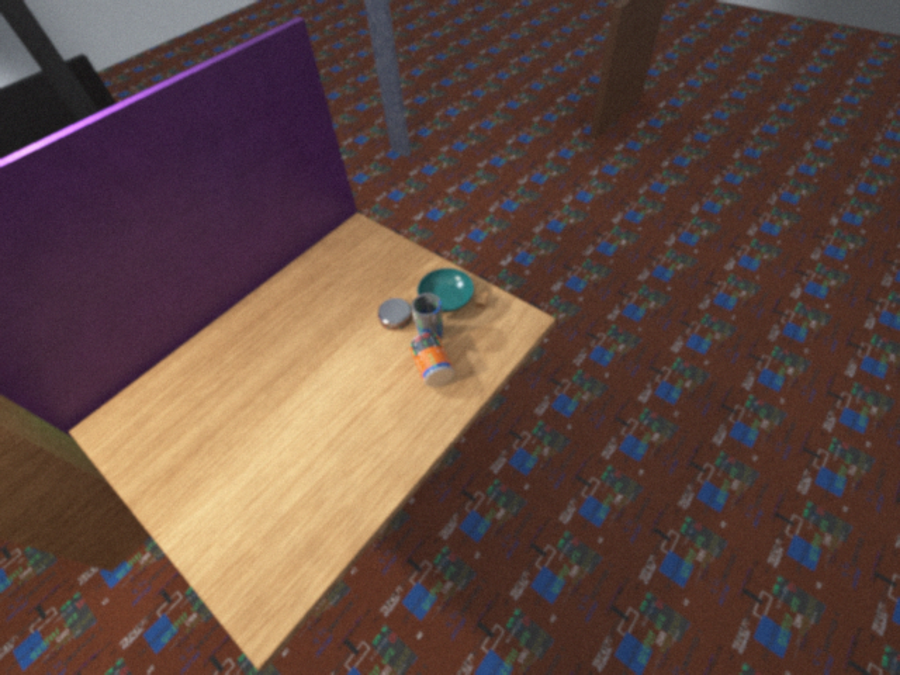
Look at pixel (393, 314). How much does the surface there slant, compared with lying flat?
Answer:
2 degrees.
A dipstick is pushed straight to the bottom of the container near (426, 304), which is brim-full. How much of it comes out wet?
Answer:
4 inches.
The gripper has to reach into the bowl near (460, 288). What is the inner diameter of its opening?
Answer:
6 inches.
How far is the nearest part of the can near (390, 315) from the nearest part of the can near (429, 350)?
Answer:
3 inches.
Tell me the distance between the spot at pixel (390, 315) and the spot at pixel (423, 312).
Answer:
4 inches.
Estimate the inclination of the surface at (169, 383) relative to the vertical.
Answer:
90 degrees.
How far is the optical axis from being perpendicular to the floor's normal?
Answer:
54 degrees.
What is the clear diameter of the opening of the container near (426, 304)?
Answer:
2 inches.
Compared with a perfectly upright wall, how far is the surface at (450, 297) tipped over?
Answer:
90 degrees.
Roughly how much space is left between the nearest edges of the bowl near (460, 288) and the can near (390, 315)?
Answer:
1 inch.
